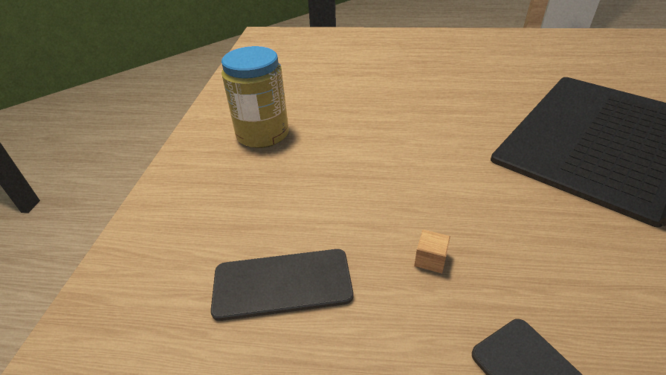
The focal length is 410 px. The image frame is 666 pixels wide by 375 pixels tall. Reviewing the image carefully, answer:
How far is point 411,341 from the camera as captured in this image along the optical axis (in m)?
0.40

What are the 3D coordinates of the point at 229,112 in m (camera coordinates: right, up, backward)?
(-0.188, 0.135, -0.740)

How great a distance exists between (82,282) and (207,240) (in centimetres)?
14.3

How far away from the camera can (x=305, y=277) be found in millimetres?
451

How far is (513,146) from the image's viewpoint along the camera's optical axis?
2.017ft

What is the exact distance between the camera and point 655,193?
52.8 cm

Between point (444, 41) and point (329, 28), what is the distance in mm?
290

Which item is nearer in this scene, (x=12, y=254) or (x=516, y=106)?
(x=516, y=106)

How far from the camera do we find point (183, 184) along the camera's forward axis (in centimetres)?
59.1

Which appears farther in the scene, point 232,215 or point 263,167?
point 263,167

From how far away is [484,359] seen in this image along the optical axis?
14.79 inches

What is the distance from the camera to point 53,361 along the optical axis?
1.298 ft

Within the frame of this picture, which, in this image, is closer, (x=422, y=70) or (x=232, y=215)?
(x=232, y=215)

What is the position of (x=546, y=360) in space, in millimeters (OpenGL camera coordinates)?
(195, -158, -373)

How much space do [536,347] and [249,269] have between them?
30.1 centimetres

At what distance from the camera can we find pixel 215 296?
43.6 centimetres

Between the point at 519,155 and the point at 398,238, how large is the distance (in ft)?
0.80
